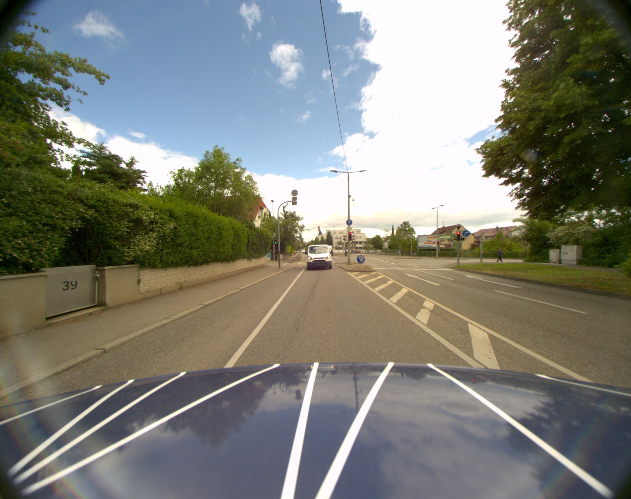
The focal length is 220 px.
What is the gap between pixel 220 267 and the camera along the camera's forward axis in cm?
1161

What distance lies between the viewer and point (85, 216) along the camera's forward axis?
4802 mm

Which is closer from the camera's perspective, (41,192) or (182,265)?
(41,192)

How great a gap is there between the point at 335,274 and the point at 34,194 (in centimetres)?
1120

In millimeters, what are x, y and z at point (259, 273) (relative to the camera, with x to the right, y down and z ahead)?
(-3925, 1497, 15171)

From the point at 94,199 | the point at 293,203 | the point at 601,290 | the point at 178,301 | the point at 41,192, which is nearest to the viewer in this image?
the point at 41,192

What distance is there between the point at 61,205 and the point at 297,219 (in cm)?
2820

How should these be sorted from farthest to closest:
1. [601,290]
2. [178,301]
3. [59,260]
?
[601,290]
[178,301]
[59,260]

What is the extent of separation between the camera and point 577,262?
15.7 metres

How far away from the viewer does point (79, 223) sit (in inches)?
184

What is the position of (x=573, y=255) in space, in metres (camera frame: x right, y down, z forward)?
(18.44, 0.24, 15.88)

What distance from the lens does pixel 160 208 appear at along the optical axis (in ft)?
23.8

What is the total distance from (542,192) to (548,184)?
37 centimetres

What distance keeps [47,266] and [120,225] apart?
170 centimetres

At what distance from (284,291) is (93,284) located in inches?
222

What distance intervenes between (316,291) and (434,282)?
526 centimetres

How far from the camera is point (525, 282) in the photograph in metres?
10.0

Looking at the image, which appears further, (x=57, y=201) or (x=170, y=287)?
(x=170, y=287)

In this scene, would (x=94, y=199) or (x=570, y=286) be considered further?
(x=570, y=286)

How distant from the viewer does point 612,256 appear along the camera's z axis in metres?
13.7

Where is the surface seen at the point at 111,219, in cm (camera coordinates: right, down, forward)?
(-503, -79, 542)

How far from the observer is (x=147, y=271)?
22.4 ft

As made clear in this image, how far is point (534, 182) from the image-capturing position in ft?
34.5
